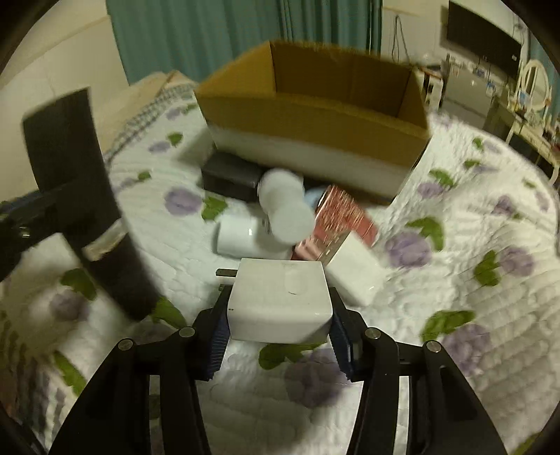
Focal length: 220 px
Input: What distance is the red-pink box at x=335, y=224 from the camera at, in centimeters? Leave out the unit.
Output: 18
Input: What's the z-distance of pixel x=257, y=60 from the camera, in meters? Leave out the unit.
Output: 0.23
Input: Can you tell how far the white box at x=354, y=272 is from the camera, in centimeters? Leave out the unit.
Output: 15
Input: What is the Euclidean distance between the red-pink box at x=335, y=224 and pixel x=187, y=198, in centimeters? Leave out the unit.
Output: 15
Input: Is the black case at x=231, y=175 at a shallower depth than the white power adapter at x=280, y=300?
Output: no
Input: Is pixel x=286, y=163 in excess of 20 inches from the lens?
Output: no
